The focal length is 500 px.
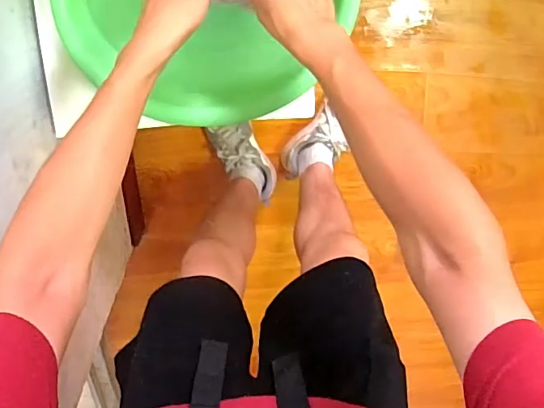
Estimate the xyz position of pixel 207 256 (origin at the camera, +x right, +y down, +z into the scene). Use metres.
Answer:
(-0.092, 0.075, 0.707)

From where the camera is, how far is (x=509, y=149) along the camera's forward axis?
116.6 centimetres

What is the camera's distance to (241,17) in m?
0.599

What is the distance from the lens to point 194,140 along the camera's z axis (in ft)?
3.718

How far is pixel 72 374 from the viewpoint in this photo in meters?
0.726

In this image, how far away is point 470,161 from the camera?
119.9cm

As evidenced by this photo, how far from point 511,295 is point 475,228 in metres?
0.050

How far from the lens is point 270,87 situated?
59.7 cm

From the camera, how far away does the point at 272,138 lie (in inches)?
44.86

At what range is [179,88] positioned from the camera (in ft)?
1.899

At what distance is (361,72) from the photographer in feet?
1.311

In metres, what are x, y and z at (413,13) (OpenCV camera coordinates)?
(0.319, -0.425, 1.015)

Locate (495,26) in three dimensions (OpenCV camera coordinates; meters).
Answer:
(0.519, -0.418, 1.012)
